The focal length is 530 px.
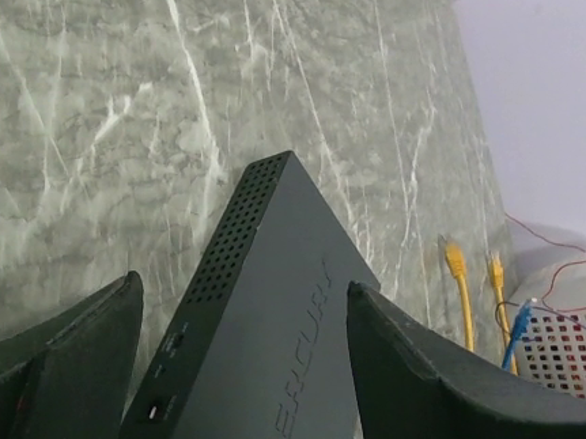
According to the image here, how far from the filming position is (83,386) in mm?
101

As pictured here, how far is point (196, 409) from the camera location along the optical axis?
16.1 centimetres

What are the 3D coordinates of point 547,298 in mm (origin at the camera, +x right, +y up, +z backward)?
(256, -80, -548)

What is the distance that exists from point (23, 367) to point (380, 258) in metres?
0.301

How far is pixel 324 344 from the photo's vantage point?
0.230 meters

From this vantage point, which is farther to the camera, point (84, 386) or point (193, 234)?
point (193, 234)

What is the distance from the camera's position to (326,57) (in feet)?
1.197

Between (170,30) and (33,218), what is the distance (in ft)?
0.374

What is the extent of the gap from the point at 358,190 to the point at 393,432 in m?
0.271

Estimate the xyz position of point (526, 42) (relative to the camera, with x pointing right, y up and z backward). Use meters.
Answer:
(0.332, 0.251, -0.775)

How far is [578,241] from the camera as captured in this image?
0.762 metres

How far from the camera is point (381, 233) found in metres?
0.376

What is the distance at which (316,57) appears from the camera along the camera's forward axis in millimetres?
350

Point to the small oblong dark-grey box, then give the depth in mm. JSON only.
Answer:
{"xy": [265, 402], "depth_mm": 189}

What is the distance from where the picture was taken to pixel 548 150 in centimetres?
77.1

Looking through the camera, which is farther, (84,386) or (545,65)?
(545,65)

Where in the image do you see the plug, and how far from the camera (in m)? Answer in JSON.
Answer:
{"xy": [452, 254], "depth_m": 0.464}

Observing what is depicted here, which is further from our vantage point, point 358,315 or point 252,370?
point 252,370

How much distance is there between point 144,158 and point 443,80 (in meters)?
0.516
